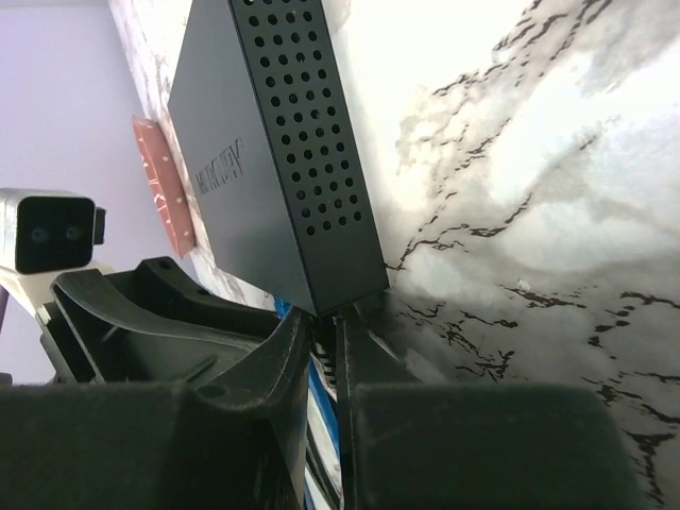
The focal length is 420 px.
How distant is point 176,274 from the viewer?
248 millimetres

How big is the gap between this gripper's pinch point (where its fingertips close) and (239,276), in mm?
65

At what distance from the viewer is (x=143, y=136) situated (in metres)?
0.480

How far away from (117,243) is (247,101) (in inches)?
24.89

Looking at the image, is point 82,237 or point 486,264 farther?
point 82,237

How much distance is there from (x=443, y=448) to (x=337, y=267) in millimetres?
88

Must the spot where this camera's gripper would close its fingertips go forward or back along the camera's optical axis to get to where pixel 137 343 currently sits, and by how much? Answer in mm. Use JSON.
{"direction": "forward", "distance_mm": 48}

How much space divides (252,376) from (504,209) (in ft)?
0.193

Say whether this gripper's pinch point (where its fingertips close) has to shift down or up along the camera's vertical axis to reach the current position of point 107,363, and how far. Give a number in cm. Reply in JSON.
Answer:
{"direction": "down", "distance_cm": 3.0}

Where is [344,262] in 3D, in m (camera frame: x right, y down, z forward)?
(0.001, 0.002, 0.119)

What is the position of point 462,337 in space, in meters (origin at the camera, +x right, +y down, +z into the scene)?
(0.030, 0.020, 0.103)

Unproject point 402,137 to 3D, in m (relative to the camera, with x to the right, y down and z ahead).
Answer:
(0.014, -0.029, 0.100)

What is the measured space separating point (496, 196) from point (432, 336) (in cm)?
4.8

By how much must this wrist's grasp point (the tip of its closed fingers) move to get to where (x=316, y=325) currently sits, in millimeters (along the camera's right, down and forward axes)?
(-3, 3, -11)

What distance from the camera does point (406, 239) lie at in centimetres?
11.1

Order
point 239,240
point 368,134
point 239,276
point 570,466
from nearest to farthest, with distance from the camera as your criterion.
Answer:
point 570,466
point 368,134
point 239,240
point 239,276

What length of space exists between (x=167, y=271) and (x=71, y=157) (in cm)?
50.5

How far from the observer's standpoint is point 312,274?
0.115 m

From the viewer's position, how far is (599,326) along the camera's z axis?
6.9cm

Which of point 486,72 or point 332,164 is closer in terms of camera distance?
point 486,72

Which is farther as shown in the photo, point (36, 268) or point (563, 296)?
point (36, 268)

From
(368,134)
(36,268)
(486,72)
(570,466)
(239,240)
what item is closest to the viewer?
(570,466)

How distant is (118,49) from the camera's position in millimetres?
636

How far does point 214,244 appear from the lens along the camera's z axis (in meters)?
0.236

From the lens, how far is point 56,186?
0.613 metres

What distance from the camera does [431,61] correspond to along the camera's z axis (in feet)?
0.273
